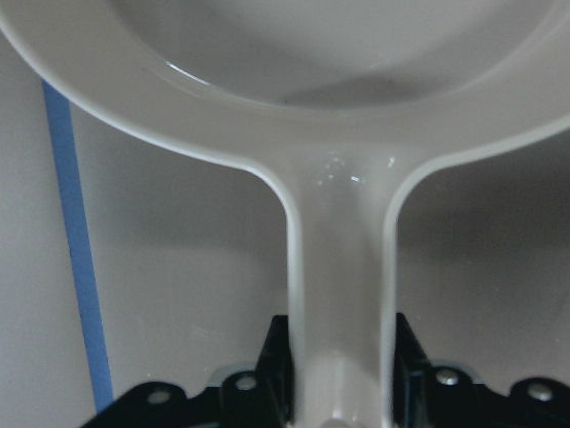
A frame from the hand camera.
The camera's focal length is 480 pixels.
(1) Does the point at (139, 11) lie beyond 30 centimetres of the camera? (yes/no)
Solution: No
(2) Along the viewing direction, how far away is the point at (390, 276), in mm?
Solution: 138 millimetres, roughly.
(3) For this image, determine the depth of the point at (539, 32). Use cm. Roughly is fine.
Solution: It's about 17 centimetres away.
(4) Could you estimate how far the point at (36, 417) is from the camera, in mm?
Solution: Somewhere near 238 millimetres.
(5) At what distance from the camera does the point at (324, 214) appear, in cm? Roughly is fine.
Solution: Close to 15 centimetres.
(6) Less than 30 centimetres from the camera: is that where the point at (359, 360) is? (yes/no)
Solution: Yes
